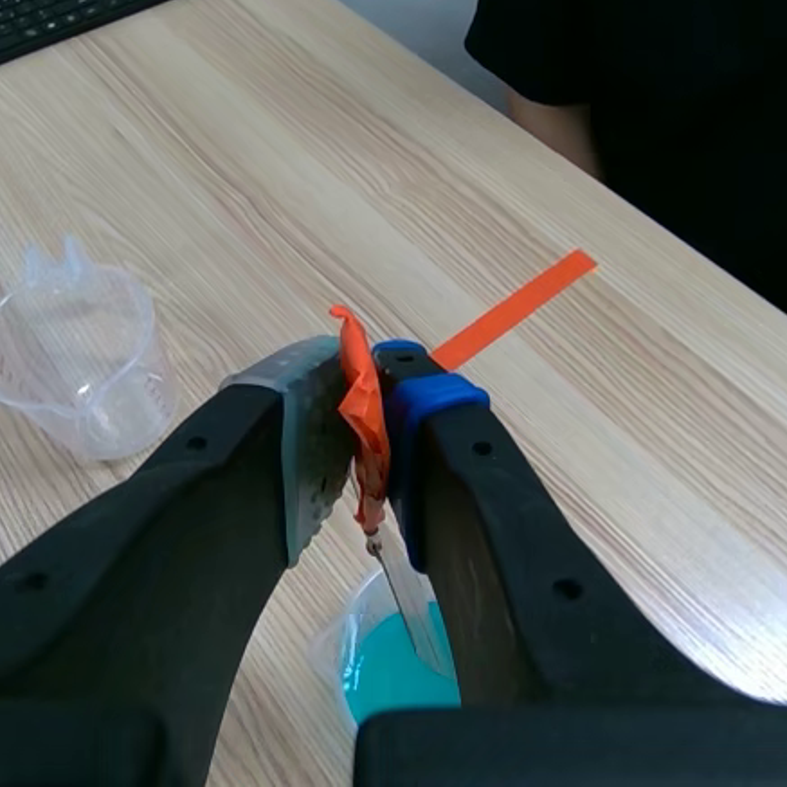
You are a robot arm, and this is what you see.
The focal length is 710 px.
> Taking min over x of the image's centre point and the cup, which would be picked, the centre or the object?
The object.
> In a camera frame with z pointing forward, is the z-offset from the orange tag at (361, 404) to the cup negative or positive?
Positive.
> To pan the camera from the orange tag at (361, 404) toward the cup, which way should it not turn, right or left?
Right.
> If the two objects were actually the same size, which would look bigger in the image, the orange tag at (361, 404) or the cup?
The orange tag.
